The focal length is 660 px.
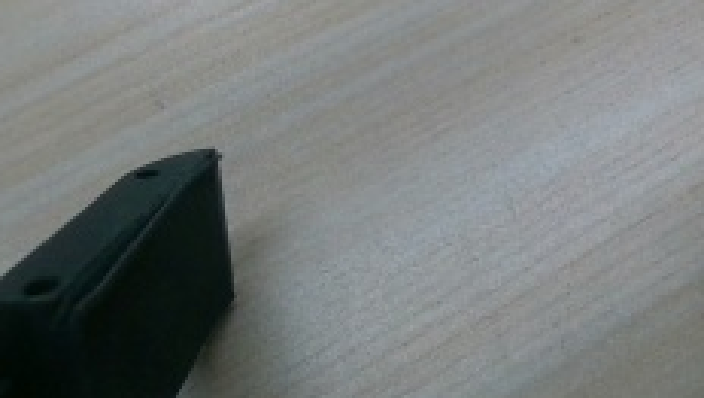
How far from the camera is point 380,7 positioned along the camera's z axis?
12.4cm

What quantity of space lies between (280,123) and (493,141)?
37mm

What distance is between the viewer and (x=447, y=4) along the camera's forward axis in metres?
0.123

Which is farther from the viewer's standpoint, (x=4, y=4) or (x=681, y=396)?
(x=4, y=4)

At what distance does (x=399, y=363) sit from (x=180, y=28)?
7.4 cm

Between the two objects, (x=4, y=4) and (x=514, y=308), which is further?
(x=4, y=4)

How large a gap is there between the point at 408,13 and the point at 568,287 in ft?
0.193

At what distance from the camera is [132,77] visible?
12.4 centimetres

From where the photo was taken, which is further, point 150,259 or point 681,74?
point 681,74

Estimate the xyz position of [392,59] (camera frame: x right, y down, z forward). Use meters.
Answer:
(0.008, -0.026, 0.119)

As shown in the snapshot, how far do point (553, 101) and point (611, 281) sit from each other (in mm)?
33

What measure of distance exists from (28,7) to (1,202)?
0.041 metres

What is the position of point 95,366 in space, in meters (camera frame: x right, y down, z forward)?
(-0.023, 0.015, 0.066)

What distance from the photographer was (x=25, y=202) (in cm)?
11.6

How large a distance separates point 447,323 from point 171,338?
4.0 cm

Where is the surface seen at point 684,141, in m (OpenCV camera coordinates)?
(0.057, -0.010, 0.106)

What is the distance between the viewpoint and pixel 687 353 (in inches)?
3.64

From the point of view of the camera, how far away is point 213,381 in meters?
0.101

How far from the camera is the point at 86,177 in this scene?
117 millimetres

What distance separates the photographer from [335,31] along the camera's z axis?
0.405 feet

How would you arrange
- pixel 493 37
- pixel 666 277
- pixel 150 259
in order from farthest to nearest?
pixel 493 37
pixel 666 277
pixel 150 259

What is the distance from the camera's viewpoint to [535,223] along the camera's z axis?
0.103 meters

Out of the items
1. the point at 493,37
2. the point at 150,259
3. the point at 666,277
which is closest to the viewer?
the point at 150,259
